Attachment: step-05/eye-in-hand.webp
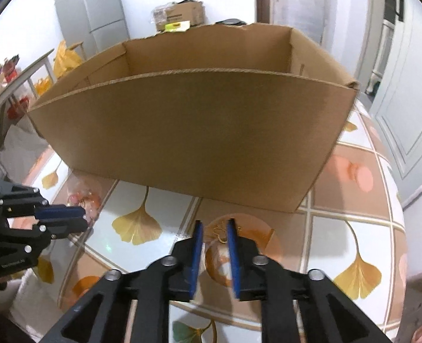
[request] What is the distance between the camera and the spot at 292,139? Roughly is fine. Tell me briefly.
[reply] It's about 8 cm away.
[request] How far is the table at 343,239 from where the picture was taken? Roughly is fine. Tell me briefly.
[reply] Around 11 cm.
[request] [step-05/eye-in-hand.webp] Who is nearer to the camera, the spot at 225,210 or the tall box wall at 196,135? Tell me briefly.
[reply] The tall box wall at 196,135, I think.
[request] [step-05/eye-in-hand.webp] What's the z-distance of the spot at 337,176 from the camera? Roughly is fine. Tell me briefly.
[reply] Roughly 15 cm.
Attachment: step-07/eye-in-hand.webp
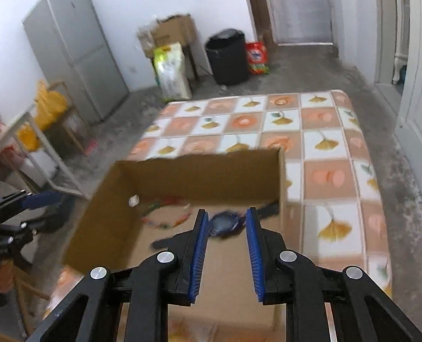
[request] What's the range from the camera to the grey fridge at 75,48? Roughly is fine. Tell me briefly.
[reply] It's about 152 cm away.
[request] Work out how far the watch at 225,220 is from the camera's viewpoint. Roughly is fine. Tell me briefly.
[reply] Looks like 30 cm.
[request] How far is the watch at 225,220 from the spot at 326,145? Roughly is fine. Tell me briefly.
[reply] Approximately 23 cm.
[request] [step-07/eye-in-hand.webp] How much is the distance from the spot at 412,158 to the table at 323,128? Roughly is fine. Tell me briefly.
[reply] roughly 82 cm
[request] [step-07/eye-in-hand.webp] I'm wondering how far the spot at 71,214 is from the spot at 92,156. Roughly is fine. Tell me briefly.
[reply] They're about 55 cm apart.
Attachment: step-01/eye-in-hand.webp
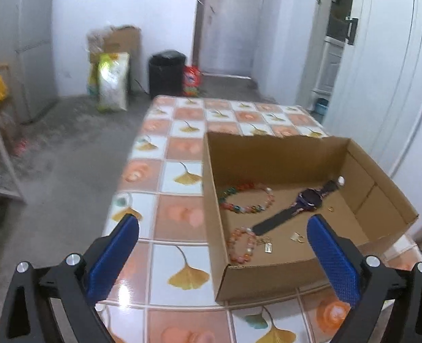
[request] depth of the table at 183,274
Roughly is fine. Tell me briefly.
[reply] Around 24 cm.
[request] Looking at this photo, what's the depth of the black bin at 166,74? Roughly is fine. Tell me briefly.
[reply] Its depth is about 161 cm.
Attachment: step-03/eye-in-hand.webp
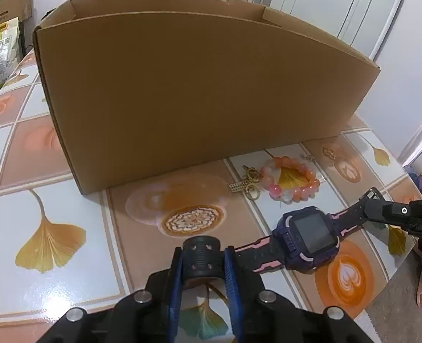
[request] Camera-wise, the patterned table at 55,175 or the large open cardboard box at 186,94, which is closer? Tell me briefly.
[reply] I'd say the large open cardboard box.
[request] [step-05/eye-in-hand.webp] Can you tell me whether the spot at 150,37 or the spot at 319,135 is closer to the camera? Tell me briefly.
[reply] The spot at 319,135 is in front.
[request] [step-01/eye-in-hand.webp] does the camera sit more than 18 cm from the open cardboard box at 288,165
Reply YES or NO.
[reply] YES
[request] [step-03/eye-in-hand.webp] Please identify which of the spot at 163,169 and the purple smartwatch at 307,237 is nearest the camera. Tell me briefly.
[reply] The purple smartwatch at 307,237 is in front.
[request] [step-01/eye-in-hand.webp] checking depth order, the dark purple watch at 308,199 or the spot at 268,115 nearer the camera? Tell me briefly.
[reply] the dark purple watch at 308,199
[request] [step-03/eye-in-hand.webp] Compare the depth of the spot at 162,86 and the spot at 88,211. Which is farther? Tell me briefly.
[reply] It's the spot at 88,211.
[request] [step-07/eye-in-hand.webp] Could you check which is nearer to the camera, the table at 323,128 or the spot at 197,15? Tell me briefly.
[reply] Should be the table at 323,128.
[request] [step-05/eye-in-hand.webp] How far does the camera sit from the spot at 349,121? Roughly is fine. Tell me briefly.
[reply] 19 cm from the camera.
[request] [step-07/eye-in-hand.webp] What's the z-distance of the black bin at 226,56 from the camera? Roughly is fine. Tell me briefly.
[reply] Depth: 151 cm.
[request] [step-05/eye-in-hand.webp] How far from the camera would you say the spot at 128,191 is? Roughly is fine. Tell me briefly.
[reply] Roughly 17 cm from the viewpoint.
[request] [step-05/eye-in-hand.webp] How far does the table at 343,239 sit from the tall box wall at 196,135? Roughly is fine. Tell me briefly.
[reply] Just about 14 cm.
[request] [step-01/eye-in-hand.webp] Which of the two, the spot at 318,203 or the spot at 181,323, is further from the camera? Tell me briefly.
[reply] The spot at 318,203 is further.
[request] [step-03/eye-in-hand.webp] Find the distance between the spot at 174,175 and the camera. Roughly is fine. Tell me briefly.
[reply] 16 cm, roughly.
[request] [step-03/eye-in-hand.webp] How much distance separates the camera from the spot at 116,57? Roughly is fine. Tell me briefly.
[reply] Its depth is about 8 cm.
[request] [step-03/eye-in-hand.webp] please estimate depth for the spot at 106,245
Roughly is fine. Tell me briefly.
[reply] 11 cm from the camera.
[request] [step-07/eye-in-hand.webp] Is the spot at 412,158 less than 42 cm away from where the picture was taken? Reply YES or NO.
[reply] NO
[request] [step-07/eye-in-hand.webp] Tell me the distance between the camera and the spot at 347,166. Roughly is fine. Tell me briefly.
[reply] 30 cm, roughly.
